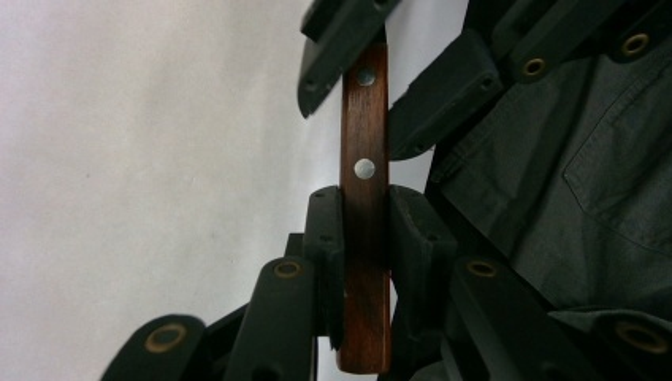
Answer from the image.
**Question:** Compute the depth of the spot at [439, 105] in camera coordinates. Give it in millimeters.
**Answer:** 104 millimeters

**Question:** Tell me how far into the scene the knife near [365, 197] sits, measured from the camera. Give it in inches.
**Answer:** 3.5 inches

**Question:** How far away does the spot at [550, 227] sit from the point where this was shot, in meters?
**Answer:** 0.224 meters

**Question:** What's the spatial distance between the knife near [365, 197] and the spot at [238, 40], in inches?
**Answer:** 4.2 inches

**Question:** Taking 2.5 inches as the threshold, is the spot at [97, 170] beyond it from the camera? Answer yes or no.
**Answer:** Yes

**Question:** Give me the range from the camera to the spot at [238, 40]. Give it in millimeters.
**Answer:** 153 millimeters

